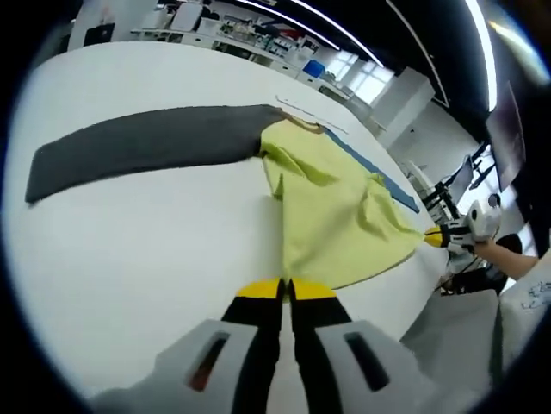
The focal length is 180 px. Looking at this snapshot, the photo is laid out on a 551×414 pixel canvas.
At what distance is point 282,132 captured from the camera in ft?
1.02

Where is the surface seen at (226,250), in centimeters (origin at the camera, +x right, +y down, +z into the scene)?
(-4.6, 3.9, 13.9)

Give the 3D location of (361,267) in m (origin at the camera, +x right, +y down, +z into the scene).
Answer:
(0.095, 0.080, 0.197)

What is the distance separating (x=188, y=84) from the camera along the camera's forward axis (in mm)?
284

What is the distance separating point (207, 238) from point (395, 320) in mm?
260

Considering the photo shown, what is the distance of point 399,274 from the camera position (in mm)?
242

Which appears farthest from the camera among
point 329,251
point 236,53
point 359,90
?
point 359,90

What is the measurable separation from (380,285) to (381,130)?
13.833ft

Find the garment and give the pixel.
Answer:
(336,207)

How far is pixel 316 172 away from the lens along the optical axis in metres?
0.26

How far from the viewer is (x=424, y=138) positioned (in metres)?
3.72

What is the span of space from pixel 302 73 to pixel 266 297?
104.25 inches

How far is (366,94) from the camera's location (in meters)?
4.62

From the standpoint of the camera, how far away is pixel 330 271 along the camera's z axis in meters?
0.16

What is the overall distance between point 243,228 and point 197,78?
401 mm

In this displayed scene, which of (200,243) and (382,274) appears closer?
(200,243)

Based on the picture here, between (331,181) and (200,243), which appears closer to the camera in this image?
(200,243)

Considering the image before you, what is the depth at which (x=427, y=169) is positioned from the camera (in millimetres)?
3710
